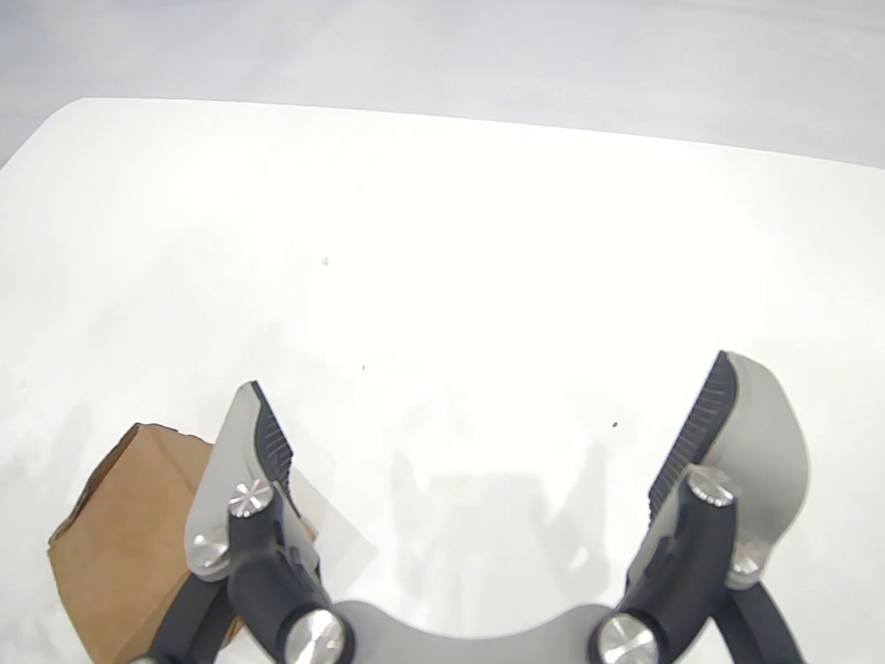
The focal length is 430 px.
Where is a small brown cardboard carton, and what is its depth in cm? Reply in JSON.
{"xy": [116, 557], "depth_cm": 18.4}
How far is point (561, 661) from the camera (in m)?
0.055
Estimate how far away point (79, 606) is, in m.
0.177
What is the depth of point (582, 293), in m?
0.305
